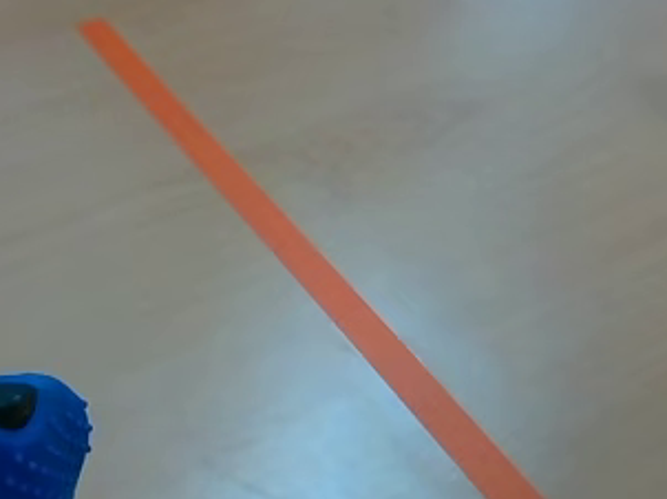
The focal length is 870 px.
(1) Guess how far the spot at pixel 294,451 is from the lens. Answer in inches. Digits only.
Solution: 13.4
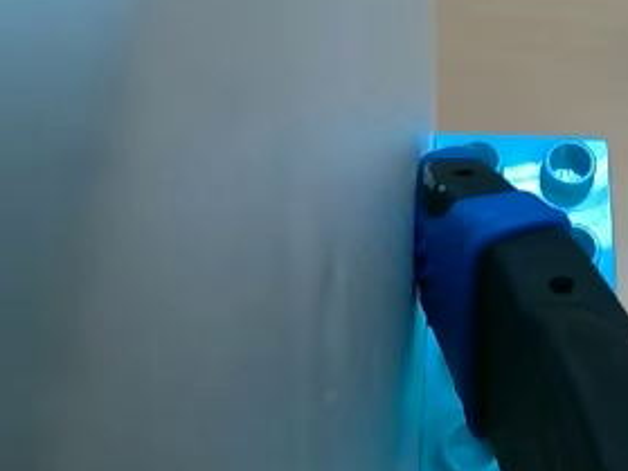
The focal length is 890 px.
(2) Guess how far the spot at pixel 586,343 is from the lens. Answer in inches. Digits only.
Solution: 3.2
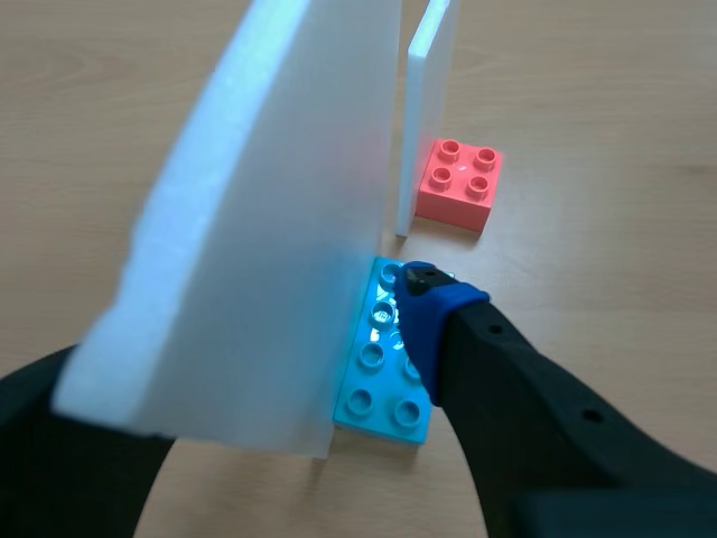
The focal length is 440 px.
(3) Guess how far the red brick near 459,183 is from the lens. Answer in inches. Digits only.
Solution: 7.7
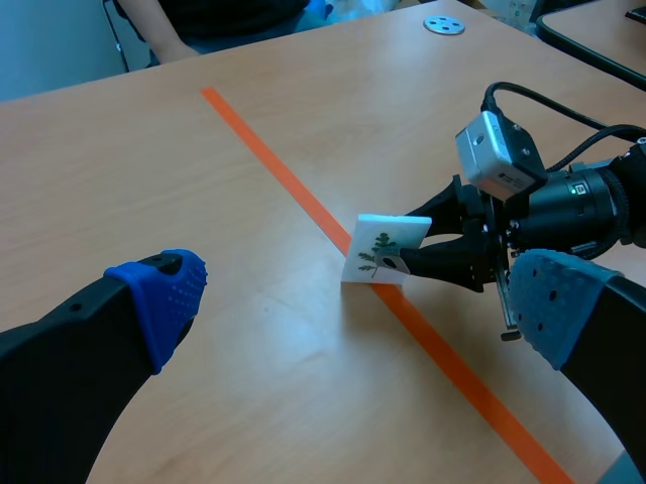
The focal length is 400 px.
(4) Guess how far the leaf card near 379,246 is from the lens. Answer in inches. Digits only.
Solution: 12.2
